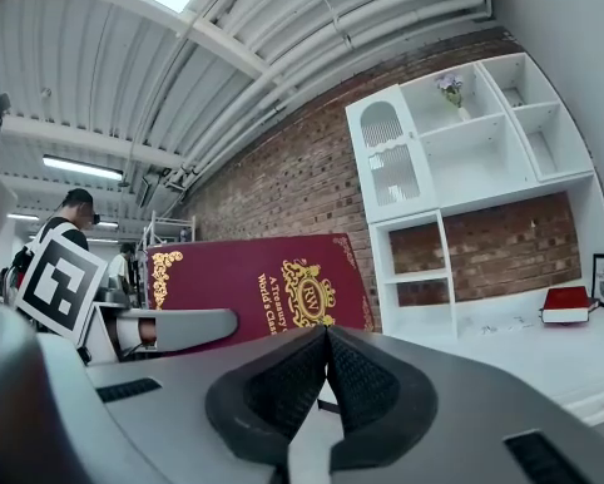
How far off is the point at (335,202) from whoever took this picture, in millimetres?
1248 millimetres

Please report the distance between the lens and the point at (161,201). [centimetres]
323.5 centimetres

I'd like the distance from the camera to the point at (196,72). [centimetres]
131.1 centimetres

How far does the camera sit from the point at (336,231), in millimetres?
1230 millimetres

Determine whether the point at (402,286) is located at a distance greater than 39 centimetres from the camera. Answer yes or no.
yes

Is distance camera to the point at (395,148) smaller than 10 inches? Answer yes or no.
no

